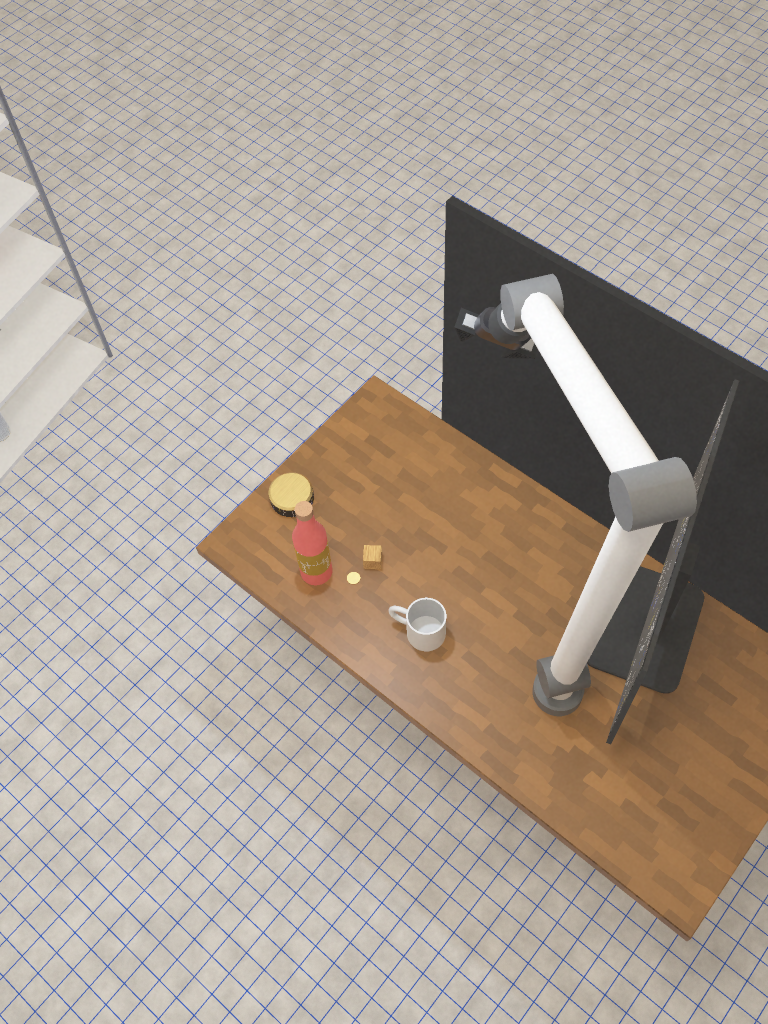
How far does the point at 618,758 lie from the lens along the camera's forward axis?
1.74 m

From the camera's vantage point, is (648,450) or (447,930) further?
(447,930)

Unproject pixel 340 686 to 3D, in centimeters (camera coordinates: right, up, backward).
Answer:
(-10.8, -43.5, -258.7)

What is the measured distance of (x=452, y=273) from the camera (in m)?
2.16

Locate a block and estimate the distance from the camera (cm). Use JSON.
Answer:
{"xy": [372, 557], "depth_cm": 190.7}

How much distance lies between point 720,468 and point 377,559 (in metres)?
0.70

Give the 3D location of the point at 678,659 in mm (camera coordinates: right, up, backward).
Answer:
(513, -257, -1811)

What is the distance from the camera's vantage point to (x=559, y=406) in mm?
2238

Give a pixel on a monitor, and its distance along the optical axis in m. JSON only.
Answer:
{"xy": [639, 600], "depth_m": 1.869}

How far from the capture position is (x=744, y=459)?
194.8 centimetres

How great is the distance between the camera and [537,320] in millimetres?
1382

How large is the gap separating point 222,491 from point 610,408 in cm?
183.2

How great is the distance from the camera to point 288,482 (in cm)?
199.2

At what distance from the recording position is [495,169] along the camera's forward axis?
347.7 centimetres

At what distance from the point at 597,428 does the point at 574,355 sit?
14.5 centimetres

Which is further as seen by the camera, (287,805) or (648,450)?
(287,805)

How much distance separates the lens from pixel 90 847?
2413mm

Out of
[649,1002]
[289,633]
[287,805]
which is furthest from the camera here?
[289,633]

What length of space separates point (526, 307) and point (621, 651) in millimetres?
698
